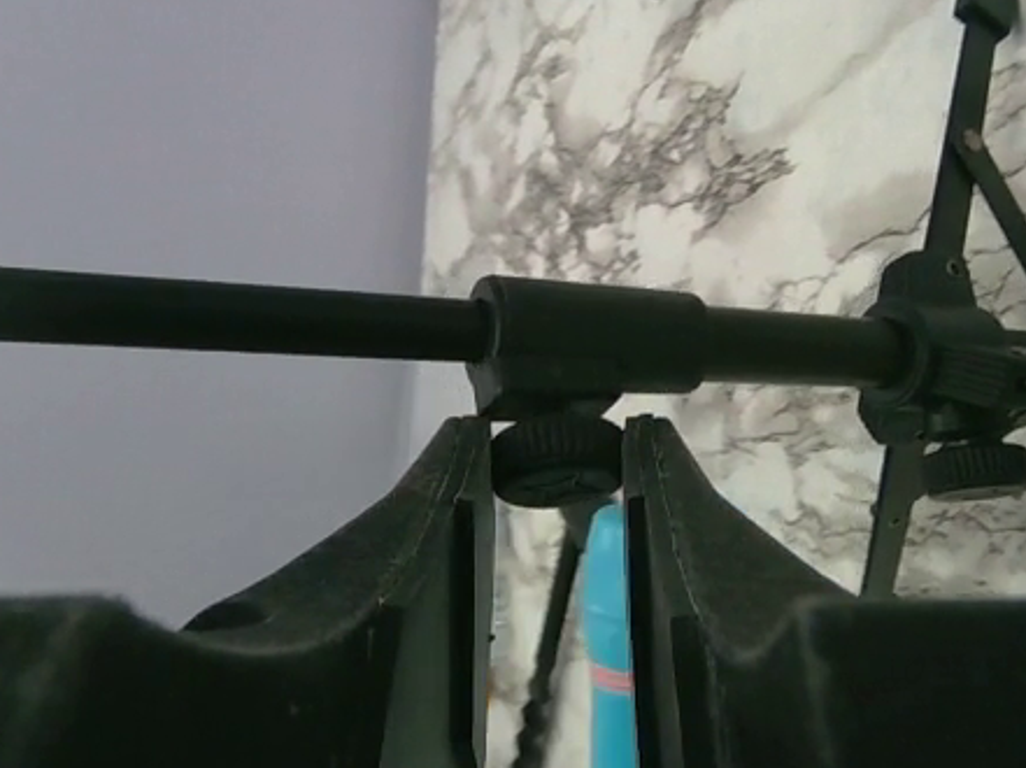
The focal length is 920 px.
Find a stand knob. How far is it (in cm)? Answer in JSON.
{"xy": [559, 457], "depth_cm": 13.7}
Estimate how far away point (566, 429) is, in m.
0.139
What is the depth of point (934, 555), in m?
0.263
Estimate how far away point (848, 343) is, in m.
0.174
